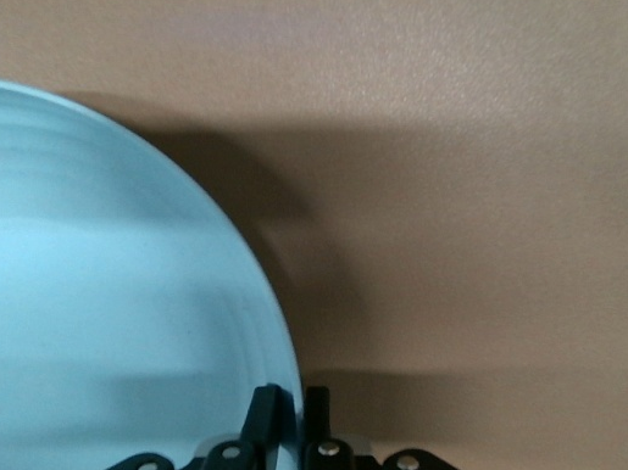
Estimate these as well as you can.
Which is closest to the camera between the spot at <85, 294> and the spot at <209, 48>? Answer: the spot at <209, 48>
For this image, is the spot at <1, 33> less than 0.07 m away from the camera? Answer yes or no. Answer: no
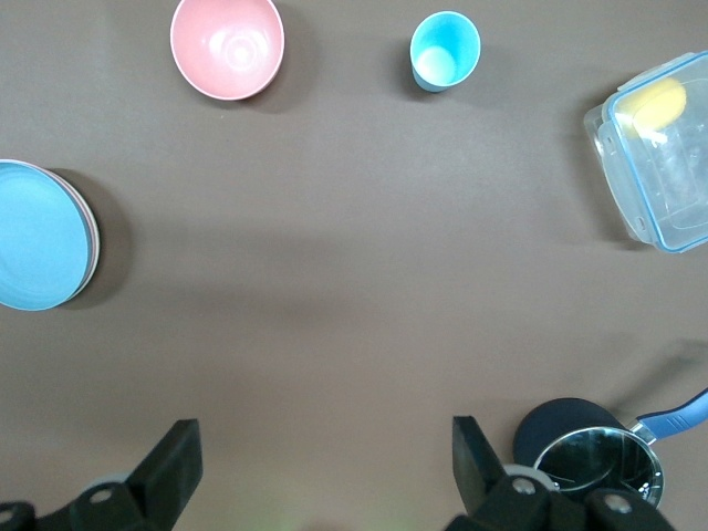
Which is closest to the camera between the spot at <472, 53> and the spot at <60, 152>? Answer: the spot at <472, 53>
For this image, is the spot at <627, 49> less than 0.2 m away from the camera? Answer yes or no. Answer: no
